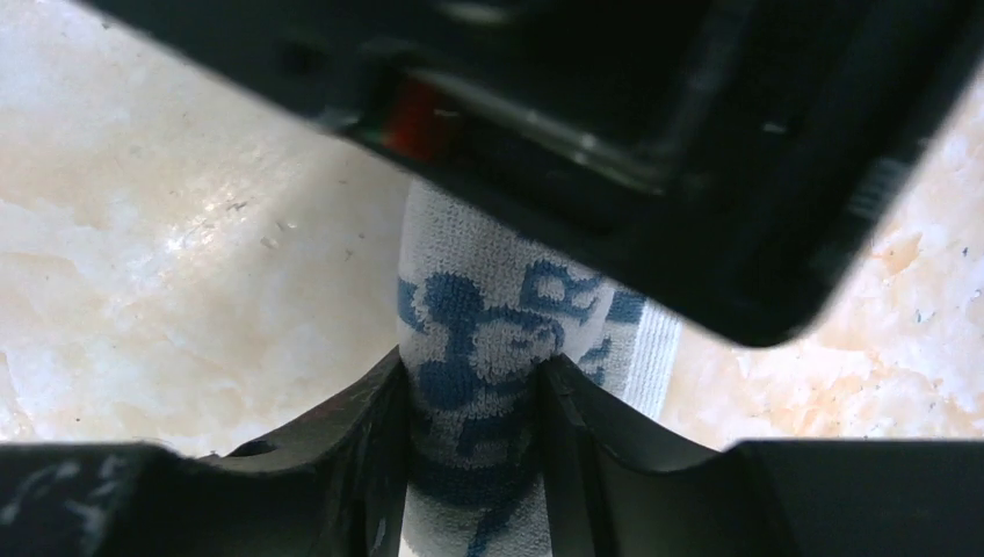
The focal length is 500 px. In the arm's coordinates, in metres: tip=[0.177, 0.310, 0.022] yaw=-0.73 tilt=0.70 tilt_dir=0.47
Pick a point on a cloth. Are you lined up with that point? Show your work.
Cloth: at (504, 306)
Where the gripper would land, going straight down: (479, 351)
Offset right in the picture ≈ -0.002 m
Offset up in the picture ≈ 0.022 m
Picture right, in the arm's axes = (cos(yaw), sin(yaw)) = (cos(-0.73), sin(-0.73)) = (0.745, -0.667)
Picture up, in the arm's axes = (-sin(yaw), cos(yaw)) = (0.667, 0.745)
Move = offset right × picture right + offset up × picture up = -0.002 × (0.745, -0.667) + 0.022 × (0.667, 0.745) = (0.013, 0.018) m
Target = tip + move = (0.177, 0.310) + (0.013, 0.018) = (0.190, 0.328) m
Length of the move = √(0.013² + 0.018²) = 0.022 m
Lined up (within 0.02 m)? 0.022 ≥ 0.02, so no
